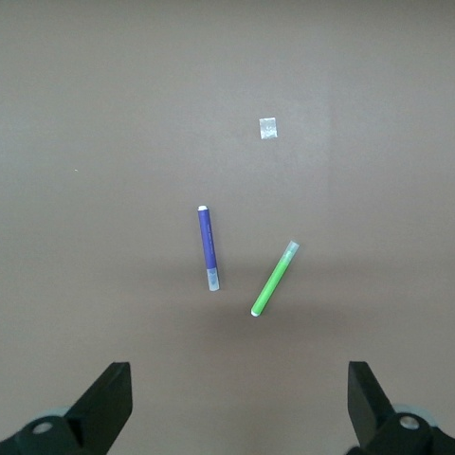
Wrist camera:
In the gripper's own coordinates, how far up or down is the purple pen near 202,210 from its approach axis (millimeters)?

59 mm up

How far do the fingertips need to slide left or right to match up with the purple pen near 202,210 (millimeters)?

83 mm to the left

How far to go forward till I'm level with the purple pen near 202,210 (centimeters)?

39.7 cm

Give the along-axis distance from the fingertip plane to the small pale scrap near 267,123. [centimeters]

39.6 cm

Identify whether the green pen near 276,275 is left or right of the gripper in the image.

Right

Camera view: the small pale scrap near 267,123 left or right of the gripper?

Right

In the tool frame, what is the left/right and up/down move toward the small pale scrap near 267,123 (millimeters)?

16 mm to the right, then 188 mm up

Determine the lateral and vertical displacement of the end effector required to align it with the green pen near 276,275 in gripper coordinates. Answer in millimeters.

29 mm to the right, then 38 mm down

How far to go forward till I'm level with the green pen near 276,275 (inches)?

15.4 in

